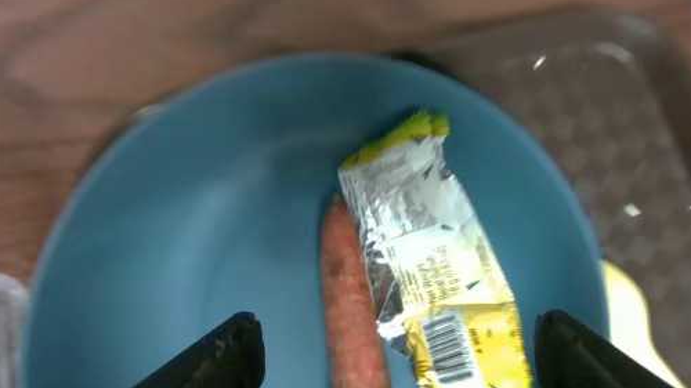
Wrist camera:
A gripper closing on the barcode near (451,354) needs an opening of about 16 mm.
The barcode near (451,354) has a depth from the camera of 175 mm.
In the real world, the longest dimension of the barcode near (451,354) is about 26 mm.
